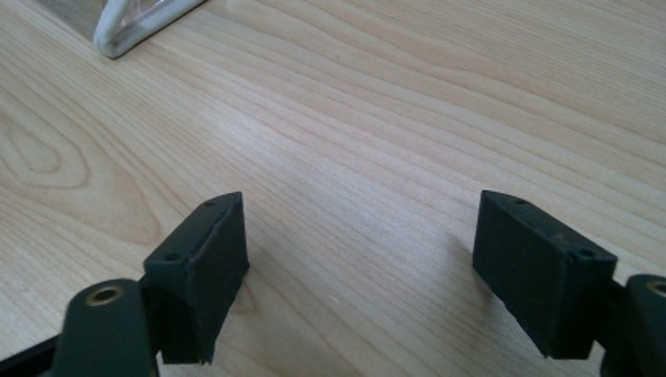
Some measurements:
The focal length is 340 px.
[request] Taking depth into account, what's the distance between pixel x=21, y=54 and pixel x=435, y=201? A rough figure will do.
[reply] ~19 centimeters
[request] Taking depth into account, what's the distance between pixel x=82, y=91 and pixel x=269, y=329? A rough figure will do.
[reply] ~13 centimeters
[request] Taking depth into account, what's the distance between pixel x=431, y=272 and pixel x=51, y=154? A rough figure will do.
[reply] ~14 centimeters
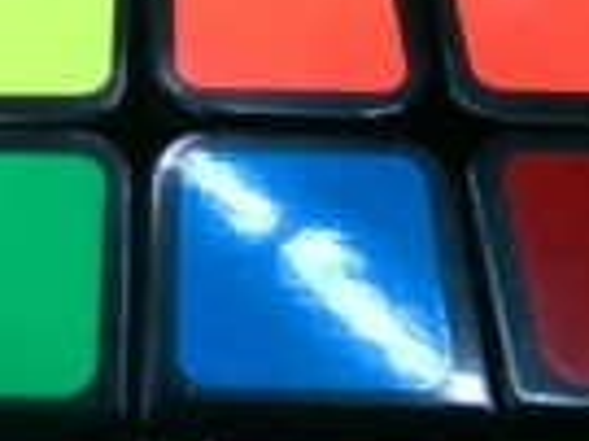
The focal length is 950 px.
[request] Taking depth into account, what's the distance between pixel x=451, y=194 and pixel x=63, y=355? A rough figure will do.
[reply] ~2 centimeters
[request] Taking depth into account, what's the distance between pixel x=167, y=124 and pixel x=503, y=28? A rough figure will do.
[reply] ~2 centimeters
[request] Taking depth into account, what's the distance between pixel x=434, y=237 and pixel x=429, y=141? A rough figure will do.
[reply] ~1 centimeter
